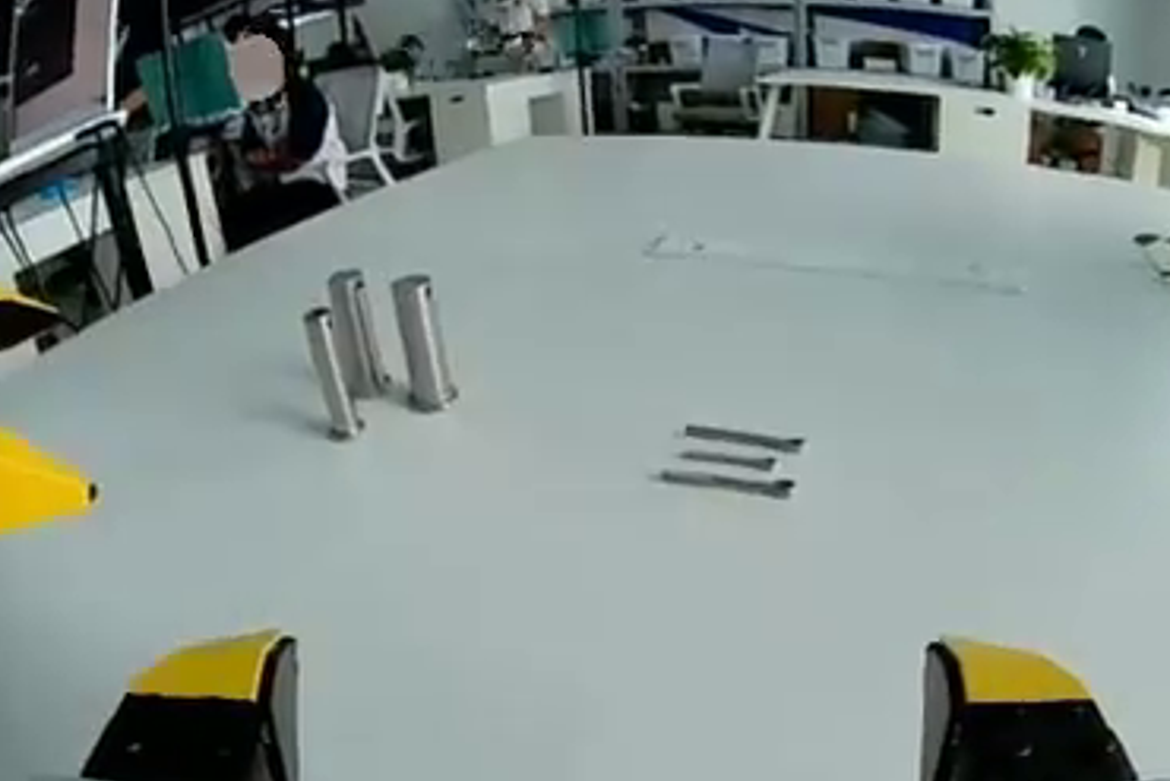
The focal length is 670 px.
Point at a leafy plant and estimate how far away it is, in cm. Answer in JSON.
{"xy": [1016, 52], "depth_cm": 236.9}
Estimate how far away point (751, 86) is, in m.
4.350
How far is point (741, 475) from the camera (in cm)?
26.1
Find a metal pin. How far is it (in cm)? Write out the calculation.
Position in the image: (431, 387)
Edge pixels: (413, 275), (436, 410)
Apparent span = sqrt((436 - 413)**2 + (410 - 275)**2) = 137 px
Real span ~ 6.7 cm
Depth = focal length * real span / apparent span = 670 * 6.7 / 137 = 32.8 cm
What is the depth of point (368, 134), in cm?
244.9
